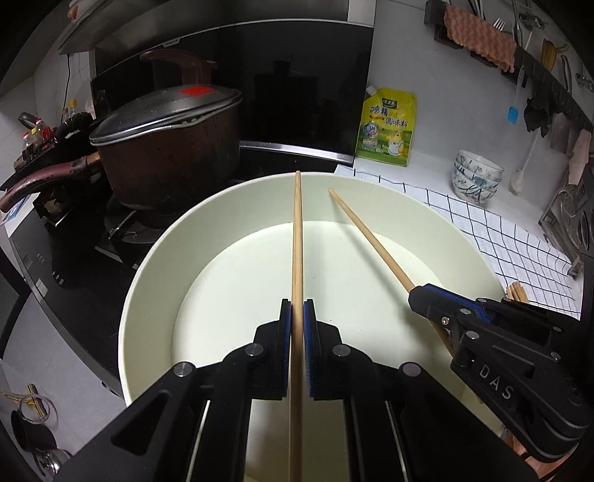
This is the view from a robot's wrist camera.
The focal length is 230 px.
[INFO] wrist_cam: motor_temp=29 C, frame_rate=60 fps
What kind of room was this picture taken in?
It was taken in a kitchen with a stove and a counter.

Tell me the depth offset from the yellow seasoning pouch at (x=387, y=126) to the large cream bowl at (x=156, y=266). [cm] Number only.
-27.5

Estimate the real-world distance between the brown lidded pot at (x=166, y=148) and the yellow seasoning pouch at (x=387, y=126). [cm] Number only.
44.0

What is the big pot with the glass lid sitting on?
The black stove

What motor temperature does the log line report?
The log line reports a motor temperature of 29 C.

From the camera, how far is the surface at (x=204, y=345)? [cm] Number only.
15.2

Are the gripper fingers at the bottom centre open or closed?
Nearly closed, around a thin stick

